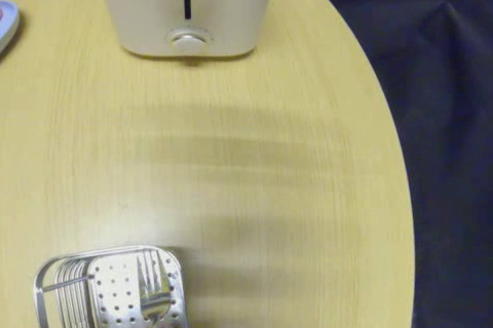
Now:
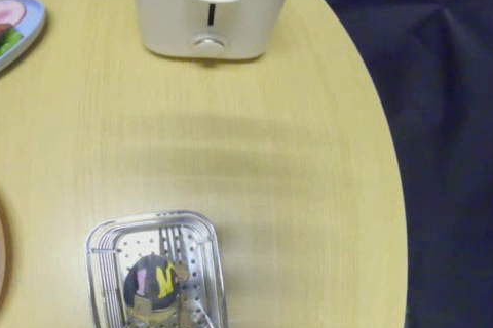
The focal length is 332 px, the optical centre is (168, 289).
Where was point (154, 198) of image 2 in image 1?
[130, 213]
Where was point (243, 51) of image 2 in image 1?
[229, 47]
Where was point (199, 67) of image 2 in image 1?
[182, 66]
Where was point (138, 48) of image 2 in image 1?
[115, 49]
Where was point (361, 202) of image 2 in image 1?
[362, 211]
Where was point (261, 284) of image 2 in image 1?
[251, 300]
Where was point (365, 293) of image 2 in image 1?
[365, 313]
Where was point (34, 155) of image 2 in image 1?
[5, 167]
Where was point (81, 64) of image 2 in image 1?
[55, 67]
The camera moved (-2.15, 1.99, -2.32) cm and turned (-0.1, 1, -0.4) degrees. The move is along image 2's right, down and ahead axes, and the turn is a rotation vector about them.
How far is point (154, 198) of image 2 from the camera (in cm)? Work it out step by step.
Same point in image 1: (130, 213)
Lens distortion: too large to triangulate
Depth ≈ 27.5 cm
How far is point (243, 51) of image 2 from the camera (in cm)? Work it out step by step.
Same point in image 1: (229, 47)
Lens distortion: too large to triangulate
Depth ≈ 22.5 cm
